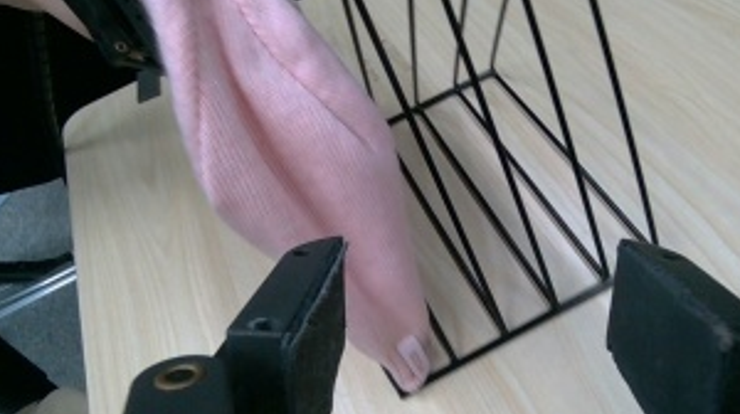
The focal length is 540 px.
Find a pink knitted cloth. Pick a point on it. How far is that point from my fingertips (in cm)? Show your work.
Where the fingertips would meet: at (468, 267), depth ≈ 11.2 cm
Pink knitted cloth: at (282, 126), depth ≈ 18.0 cm
Ahead = object depth − fingertip depth = 18.0 − 11.2 = 6.8 cm
Right of the fingertips ≈ -5.7 cm
Down from the fingertips ≈ -4.3 cm
Straight-line distance = √(ahead² + right² + down²) = √(6.8² + (-5.7)² + (-4.3)²) = 9.9 cm
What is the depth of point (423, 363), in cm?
26.9
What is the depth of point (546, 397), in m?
0.268
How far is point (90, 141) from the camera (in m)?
0.459
